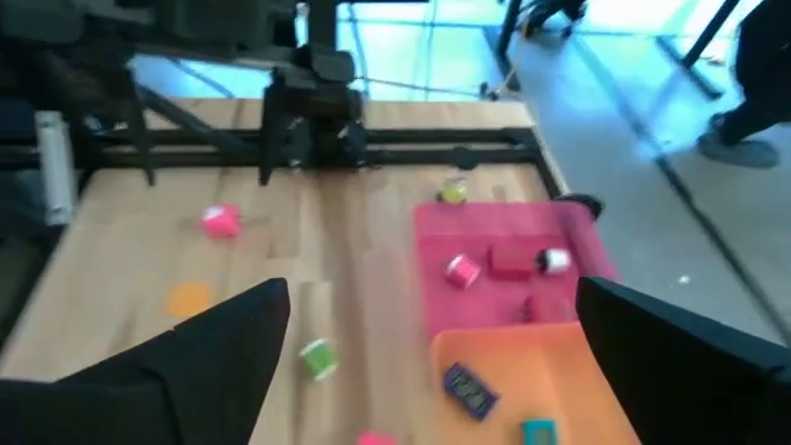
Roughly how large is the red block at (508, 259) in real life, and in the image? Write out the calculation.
Physical size ≈ 6.4 cm
Opposite edges: (490, 259), (534, 259)
Size in pixels = 534 - 490 = 44 px
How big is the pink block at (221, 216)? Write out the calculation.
Physical size ≈ 4.7 cm
Opposite edges: (221, 204), (221, 237)
Size in pixels = 237 - 204 = 33 px
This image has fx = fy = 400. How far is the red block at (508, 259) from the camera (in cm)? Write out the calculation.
Distance = focal length · physical size / size in pixels = 400 · 6.4 / 44 = 58.2 cm
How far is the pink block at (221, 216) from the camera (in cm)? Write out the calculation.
Distance = focal length · physical size / size in pixels = 400 · 4.7 / 33 = 57.0 cm
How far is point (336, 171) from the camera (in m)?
0.673
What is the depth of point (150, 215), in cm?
58.0
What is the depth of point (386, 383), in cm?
46.5
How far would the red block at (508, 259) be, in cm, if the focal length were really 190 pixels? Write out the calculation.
Distance = focal length · physical size / size in pixels = 190 · 6.4 / 44 = 27.6 cm
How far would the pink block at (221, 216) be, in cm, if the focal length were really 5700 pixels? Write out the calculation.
Distance = focal length · physical size / size in pixels = 5700 · 4.7 / 33 = 811.8 cm
